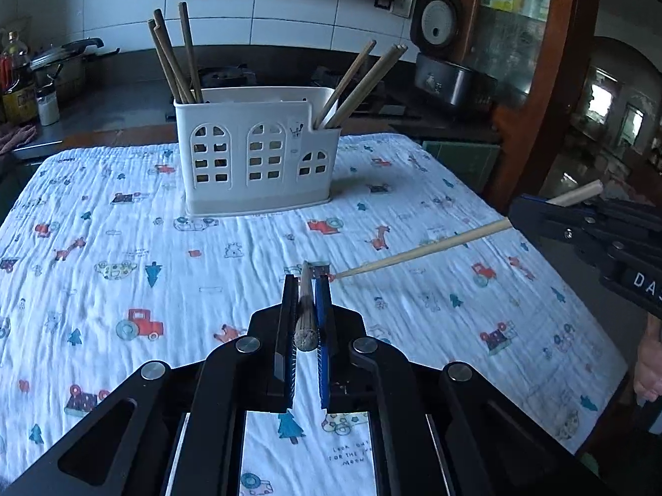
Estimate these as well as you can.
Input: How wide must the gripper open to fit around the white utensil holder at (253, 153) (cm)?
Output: Roughly 18.8 centimetres.
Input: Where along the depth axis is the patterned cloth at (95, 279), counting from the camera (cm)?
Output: Maybe 25.7 centimetres.
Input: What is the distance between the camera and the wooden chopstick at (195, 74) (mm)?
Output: 267 millimetres.
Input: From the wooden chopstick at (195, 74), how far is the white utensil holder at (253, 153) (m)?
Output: Around 0.111 metres.
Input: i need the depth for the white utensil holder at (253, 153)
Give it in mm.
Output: Somewhere near 338 millimetres.
